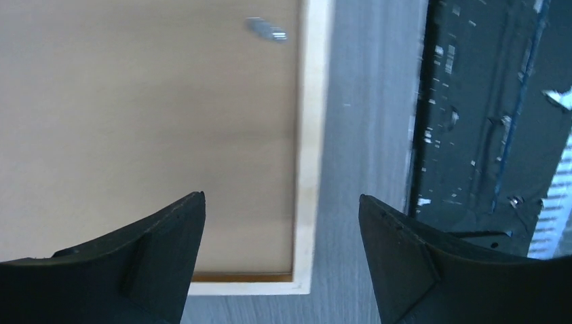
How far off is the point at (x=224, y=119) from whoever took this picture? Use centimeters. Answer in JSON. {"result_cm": 19.6}
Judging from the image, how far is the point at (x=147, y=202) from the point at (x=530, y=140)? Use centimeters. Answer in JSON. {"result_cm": 28.7}
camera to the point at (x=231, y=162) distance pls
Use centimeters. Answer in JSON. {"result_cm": 20.9}
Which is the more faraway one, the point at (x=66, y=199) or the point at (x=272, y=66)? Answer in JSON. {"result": "point at (x=66, y=199)"}
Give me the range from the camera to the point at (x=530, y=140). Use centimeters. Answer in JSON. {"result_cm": 21.2}
